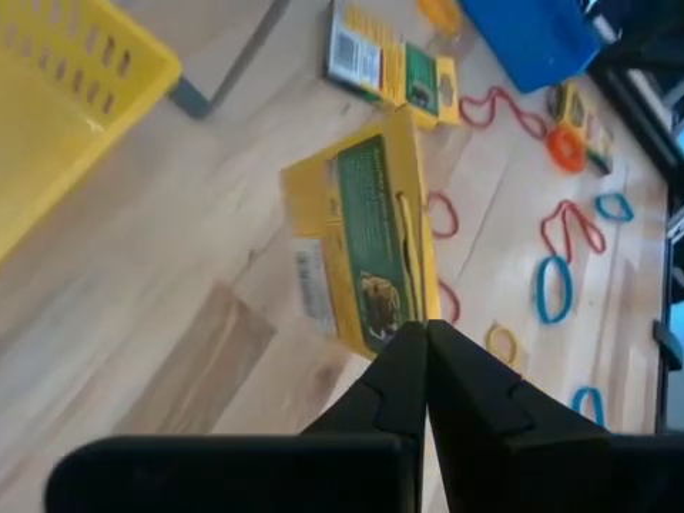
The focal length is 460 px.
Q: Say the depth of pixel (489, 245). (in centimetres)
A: 36.1 centimetres, roughly.
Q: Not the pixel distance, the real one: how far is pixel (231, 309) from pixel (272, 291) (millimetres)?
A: Estimated: 25 millimetres.
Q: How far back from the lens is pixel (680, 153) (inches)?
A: Somewhere near 24.9 inches.
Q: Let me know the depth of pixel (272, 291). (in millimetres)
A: Maybe 248 millimetres.
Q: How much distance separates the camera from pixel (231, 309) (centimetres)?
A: Estimated at 23.3 centimetres.
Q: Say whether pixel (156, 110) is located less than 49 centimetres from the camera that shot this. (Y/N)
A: Y
